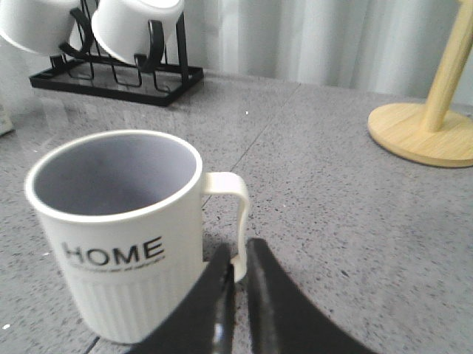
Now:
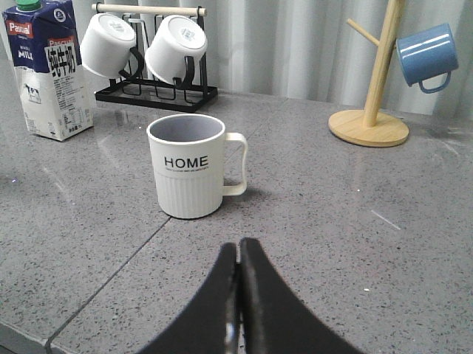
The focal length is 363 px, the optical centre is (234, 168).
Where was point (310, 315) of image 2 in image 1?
on the gripper
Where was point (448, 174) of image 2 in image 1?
out of view
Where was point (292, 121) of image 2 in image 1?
[310, 120]
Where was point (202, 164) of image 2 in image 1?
[149, 254]
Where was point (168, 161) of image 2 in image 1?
[72, 251]
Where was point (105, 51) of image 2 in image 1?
[32, 15]
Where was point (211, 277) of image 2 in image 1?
on the gripper
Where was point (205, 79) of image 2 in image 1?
[185, 56]
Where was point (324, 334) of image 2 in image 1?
on the gripper
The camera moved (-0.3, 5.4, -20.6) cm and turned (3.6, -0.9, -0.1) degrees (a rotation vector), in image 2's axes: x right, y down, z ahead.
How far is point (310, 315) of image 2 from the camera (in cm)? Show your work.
Match in image 1: it moves with the camera, so can't triangulate
Depth by eye ≈ 7.3 cm
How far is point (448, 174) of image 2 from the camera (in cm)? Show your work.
Match in image 1: out of view, so can't triangulate
Depth by eye ≈ 49.9 cm
